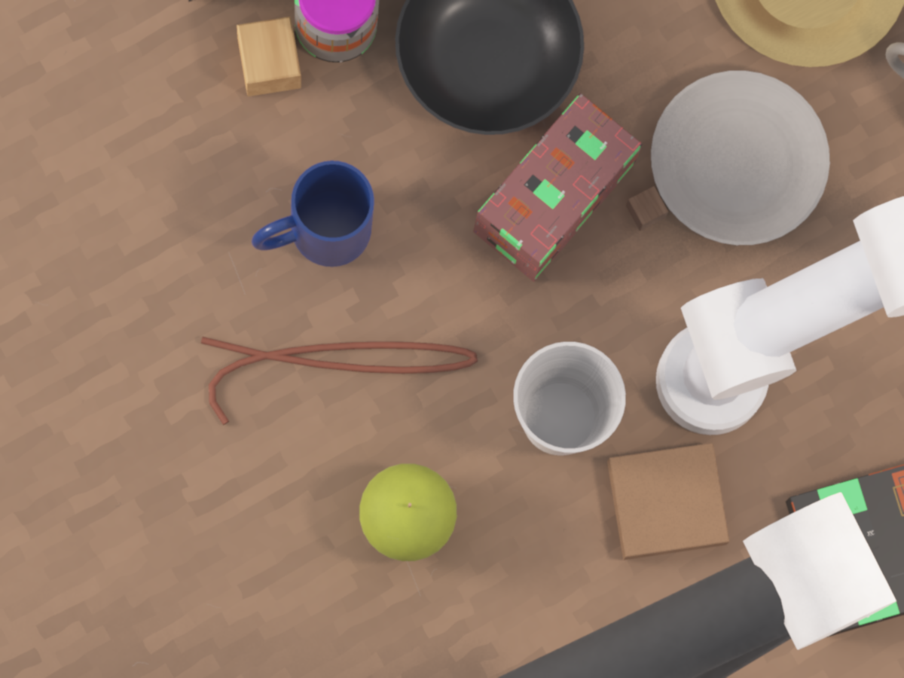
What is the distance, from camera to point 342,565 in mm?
2843

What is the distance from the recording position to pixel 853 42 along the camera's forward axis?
293.0 centimetres

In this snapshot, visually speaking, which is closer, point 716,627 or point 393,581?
point 716,627

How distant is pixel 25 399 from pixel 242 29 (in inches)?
13.90

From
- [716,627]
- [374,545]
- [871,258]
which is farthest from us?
[374,545]

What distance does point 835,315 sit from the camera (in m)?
2.60

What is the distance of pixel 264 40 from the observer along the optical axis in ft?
9.44

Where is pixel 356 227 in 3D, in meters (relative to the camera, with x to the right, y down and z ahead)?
(-0.079, -0.093, 2.892)

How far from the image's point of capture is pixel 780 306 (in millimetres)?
2628

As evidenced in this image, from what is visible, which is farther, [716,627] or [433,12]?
[433,12]

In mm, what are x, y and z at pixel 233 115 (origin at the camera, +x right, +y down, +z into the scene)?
(-182, -187, 2909)

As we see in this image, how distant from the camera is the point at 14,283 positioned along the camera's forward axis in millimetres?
2874

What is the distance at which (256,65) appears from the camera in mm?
2872

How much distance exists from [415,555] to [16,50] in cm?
54.5

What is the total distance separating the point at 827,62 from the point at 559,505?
0.44m

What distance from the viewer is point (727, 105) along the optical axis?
9.583 feet

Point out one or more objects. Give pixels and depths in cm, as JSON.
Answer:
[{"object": "mug", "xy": [325, 215], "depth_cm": 289.2}, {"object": "box", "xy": [557, 187], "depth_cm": 283.1}]

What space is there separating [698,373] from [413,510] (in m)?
0.25
